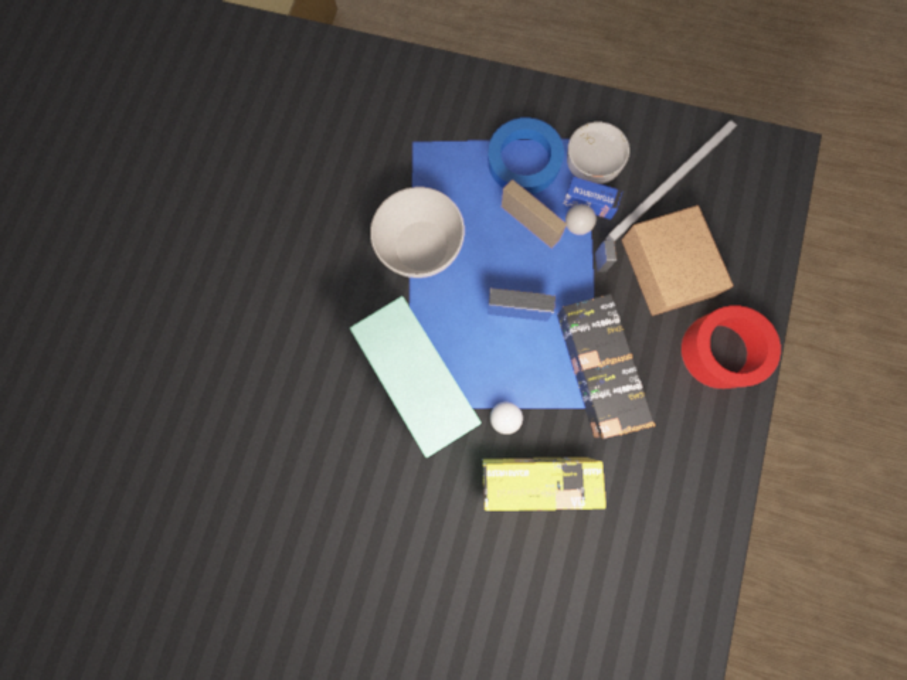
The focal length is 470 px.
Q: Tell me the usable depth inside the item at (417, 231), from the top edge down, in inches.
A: 2
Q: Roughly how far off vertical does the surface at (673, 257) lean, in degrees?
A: 90
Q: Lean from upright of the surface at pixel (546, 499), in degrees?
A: 90
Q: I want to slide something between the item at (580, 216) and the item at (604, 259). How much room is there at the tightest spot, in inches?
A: 1
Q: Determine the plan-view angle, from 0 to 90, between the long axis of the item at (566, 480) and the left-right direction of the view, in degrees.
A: 1
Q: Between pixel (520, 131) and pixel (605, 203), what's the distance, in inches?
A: 7
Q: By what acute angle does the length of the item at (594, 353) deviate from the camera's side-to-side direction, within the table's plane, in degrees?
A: 76
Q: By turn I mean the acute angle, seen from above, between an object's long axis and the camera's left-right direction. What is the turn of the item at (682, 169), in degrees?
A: 43
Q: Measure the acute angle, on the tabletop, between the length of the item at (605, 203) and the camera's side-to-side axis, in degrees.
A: 20
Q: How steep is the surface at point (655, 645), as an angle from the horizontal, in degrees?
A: 0
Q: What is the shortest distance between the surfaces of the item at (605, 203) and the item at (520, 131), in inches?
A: 1
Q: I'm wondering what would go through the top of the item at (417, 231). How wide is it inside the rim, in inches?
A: 5
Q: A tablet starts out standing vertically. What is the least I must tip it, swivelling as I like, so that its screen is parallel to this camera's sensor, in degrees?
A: 80
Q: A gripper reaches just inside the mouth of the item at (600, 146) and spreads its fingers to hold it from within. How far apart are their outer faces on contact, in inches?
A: 3
